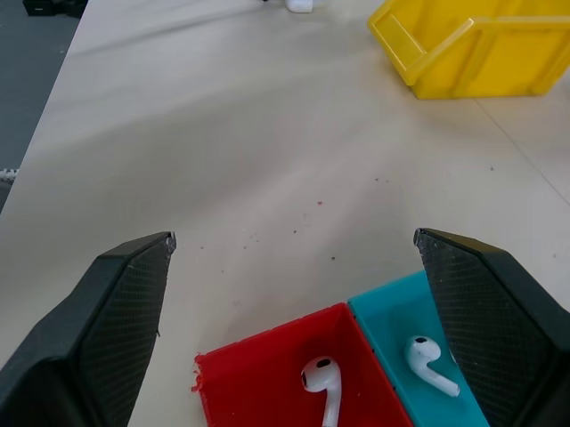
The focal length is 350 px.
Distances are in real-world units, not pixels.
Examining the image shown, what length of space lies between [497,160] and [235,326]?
0.257 metres

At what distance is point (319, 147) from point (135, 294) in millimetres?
238

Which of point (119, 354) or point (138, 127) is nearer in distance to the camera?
point (119, 354)

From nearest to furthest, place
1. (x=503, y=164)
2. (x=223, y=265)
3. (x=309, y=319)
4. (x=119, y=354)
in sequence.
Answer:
(x=119, y=354)
(x=309, y=319)
(x=223, y=265)
(x=503, y=164)

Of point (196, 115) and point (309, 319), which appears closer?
point (309, 319)

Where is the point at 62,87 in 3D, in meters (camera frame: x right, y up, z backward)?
(-0.206, 0.119, -0.331)

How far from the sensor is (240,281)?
8.23 inches

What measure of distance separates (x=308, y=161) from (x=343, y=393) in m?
0.172

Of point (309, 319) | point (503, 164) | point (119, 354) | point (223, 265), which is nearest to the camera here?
point (119, 354)

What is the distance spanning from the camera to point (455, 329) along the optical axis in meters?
0.082

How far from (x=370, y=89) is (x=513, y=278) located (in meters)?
0.319

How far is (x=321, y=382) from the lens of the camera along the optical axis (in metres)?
0.160

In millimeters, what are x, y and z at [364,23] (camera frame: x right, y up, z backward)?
(110, 246, -453)

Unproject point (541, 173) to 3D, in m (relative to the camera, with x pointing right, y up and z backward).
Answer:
(0.219, 0.033, -0.292)

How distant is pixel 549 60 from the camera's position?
13.40 inches

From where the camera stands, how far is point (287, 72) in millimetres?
365

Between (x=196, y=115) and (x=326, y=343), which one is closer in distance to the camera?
(x=326, y=343)

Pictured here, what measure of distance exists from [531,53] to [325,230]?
11.01 inches

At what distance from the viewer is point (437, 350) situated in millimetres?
173

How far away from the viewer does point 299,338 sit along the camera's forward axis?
17.2 cm

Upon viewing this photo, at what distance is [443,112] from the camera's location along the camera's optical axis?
0.334 meters

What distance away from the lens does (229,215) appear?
241mm

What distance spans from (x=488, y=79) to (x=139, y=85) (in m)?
0.341
